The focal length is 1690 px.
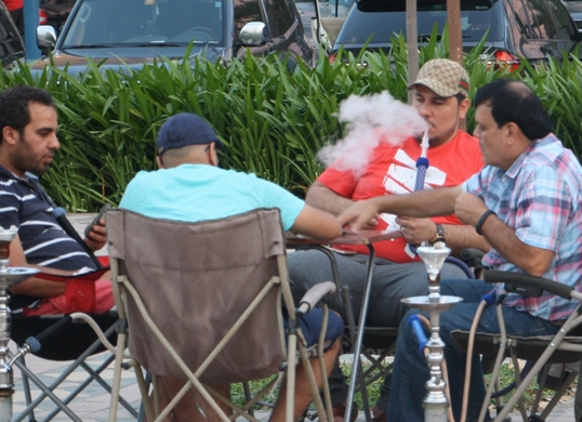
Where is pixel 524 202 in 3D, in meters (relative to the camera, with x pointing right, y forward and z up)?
(0.77, 5.57, 0.03)

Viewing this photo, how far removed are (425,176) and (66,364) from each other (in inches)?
94.5

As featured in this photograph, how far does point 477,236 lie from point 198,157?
3.55 ft

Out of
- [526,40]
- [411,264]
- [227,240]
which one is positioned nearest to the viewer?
[227,240]

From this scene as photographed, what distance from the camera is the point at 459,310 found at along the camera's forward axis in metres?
5.76

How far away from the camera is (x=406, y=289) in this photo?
6.10 meters

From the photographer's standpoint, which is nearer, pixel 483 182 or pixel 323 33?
pixel 483 182

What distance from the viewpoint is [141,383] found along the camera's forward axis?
564 cm

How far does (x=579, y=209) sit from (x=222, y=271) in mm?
1251

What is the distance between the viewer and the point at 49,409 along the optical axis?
7.11m

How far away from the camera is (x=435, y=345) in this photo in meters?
5.39

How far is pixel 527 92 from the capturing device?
5.74m

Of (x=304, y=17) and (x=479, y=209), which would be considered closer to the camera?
(x=479, y=209)

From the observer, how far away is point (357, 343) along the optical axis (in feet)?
19.2

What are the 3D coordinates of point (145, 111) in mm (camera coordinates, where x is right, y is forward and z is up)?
(-1127, 13137, 767)

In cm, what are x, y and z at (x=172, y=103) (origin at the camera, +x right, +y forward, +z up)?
(-92, 1315, 84)

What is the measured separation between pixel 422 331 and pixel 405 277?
51 centimetres

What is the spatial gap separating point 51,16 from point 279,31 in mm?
9927

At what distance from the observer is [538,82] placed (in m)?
13.4

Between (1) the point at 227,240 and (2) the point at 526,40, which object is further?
(2) the point at 526,40

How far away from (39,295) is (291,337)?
1087 mm

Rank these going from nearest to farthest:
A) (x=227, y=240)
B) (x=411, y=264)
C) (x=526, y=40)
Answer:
(x=227, y=240) < (x=411, y=264) < (x=526, y=40)

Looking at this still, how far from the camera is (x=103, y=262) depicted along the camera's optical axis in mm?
6462
